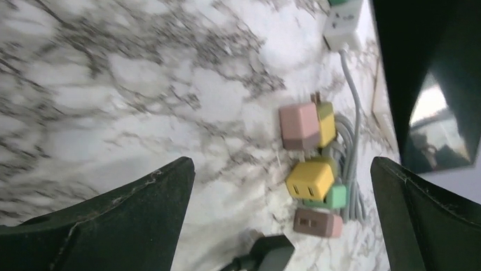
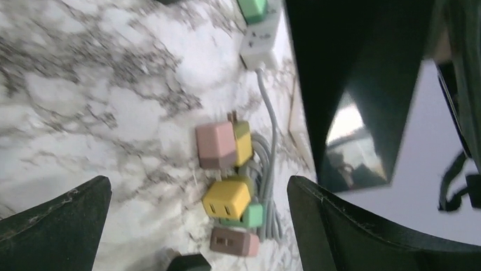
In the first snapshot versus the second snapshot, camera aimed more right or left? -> Left.
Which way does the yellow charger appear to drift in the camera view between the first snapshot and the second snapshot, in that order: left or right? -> Left.
